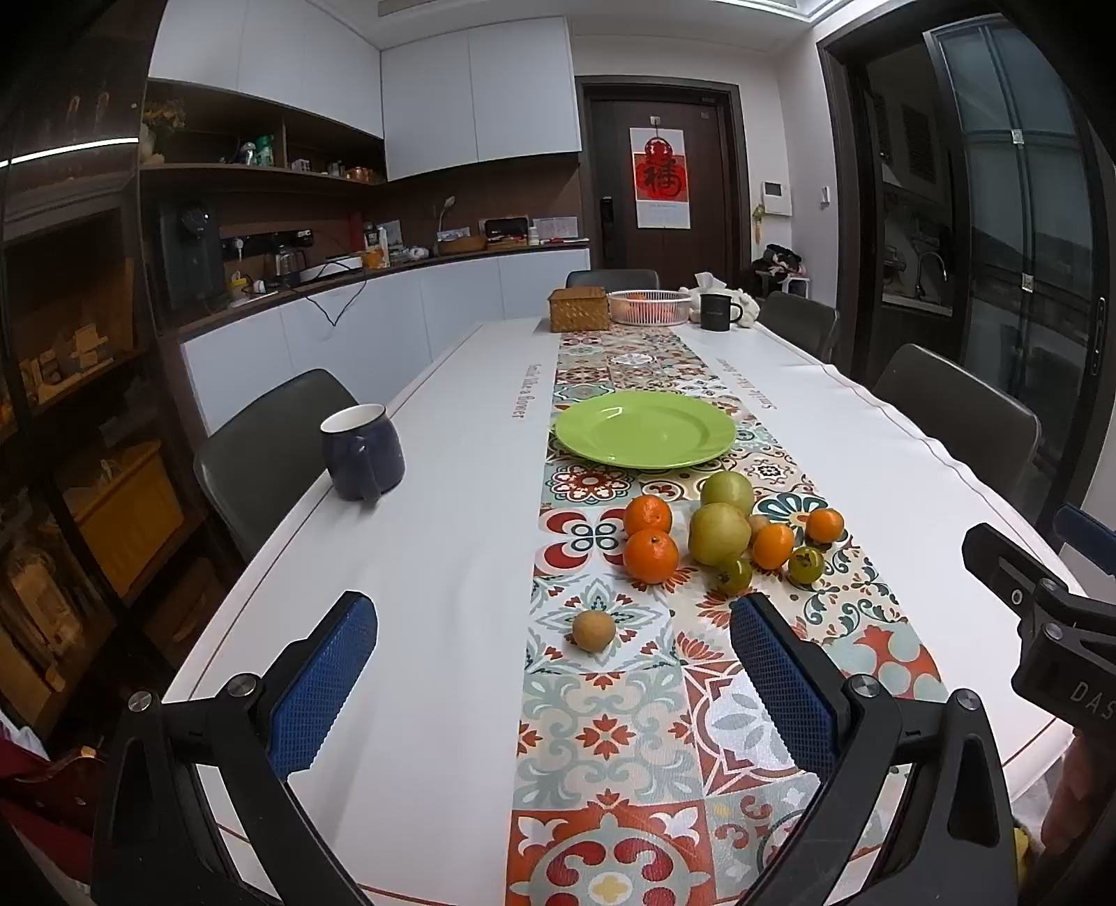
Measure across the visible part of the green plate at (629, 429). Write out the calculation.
Physical span ~ 21.6 cm
Edges: (555, 423), (734, 436)
Span in the image = sqrt((734 - 555)**2 + (436 - 423)**2) = 179 px
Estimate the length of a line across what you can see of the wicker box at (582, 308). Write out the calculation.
Physical span ~ 15.3 cm
Edges: (550, 310), (608, 307)
Span in the image = sqrt((608 - 550)**2 + (310 - 307)**2) = 58 px
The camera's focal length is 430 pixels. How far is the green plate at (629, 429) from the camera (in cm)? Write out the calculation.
Distance = focal length * physical span / span in the image = 430 * 21.6 / 179 = 51.9 cm
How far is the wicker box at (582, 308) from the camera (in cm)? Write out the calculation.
Distance = focal length * physical span / span in the image = 430 * 15.3 / 58 = 113.4 cm
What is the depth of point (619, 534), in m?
0.362
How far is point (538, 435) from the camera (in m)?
0.544
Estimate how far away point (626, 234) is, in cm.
226.3
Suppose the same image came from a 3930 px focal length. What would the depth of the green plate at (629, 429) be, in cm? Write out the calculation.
Distance = focal length * physical span / span in the image = 3930 * 21.6 / 179 = 474.2 cm
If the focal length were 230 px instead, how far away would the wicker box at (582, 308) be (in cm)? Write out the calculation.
Distance = focal length * physical span / span in the image = 230 * 15.3 / 58 = 60.7 cm
